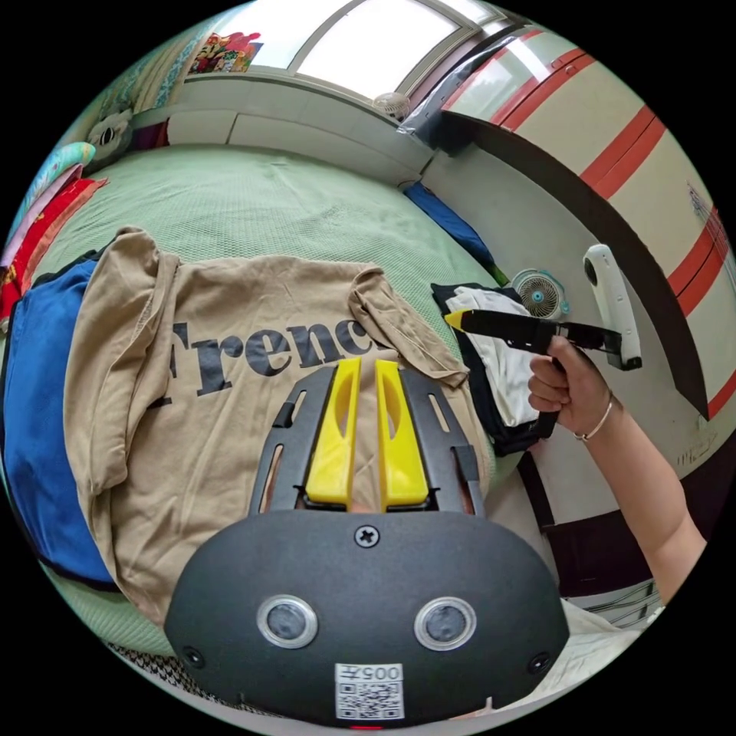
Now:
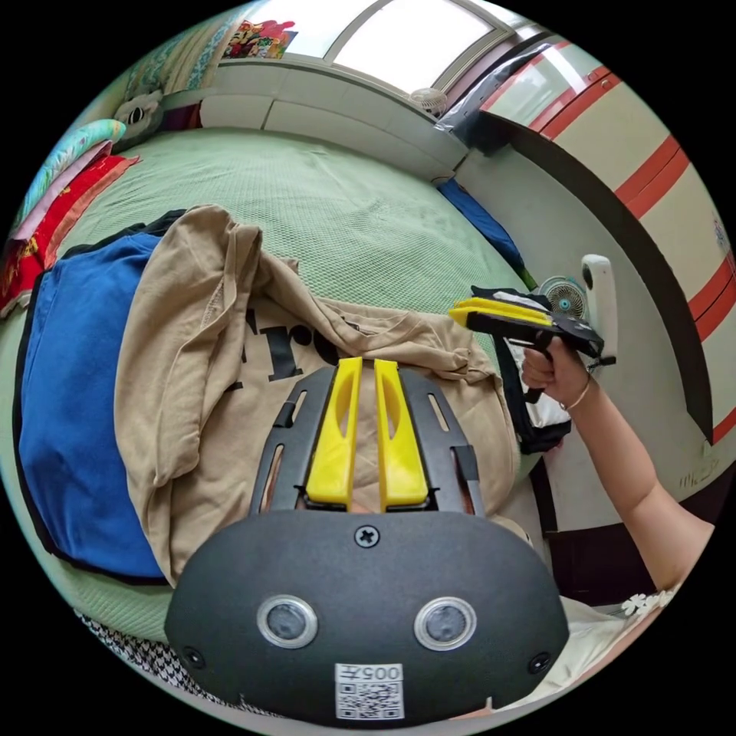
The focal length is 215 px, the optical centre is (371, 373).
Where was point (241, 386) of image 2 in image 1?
[169, 401]
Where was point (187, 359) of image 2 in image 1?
[115, 377]
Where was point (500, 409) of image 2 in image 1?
[466, 408]
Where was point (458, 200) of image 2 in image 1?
[425, 202]
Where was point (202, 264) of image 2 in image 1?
[132, 285]
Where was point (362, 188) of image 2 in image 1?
[318, 196]
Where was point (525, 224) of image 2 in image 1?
[493, 221]
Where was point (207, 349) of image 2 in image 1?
[134, 367]
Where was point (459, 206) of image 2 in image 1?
[425, 208]
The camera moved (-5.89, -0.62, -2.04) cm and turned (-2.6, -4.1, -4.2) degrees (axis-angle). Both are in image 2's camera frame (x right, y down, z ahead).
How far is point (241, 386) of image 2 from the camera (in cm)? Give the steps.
In image 1: (169, 401)
Lens distortion: too large to triangulate
Depth by eye ≈ 18.7 cm
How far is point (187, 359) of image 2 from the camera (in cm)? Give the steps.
In image 1: (115, 377)
Lens distortion: too large to triangulate
Depth by eye ≈ 13.4 cm
